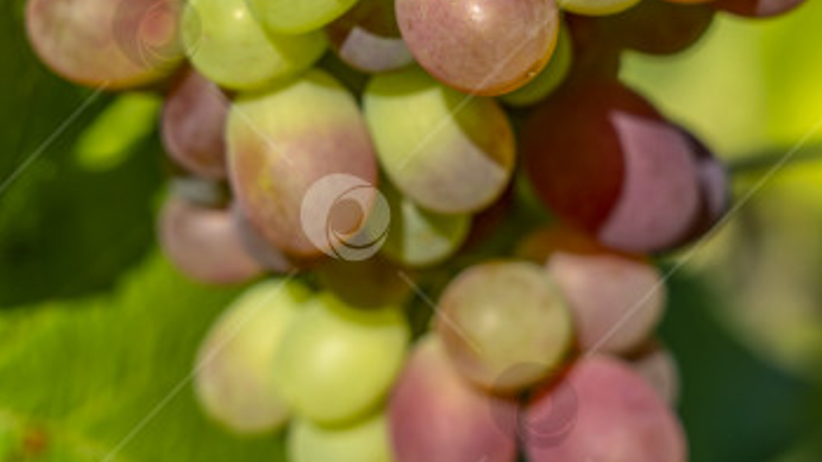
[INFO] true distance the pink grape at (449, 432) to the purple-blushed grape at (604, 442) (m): 0.024
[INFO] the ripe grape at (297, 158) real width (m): 0.022
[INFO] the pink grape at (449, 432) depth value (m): 0.359
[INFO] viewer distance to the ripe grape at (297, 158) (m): 0.332
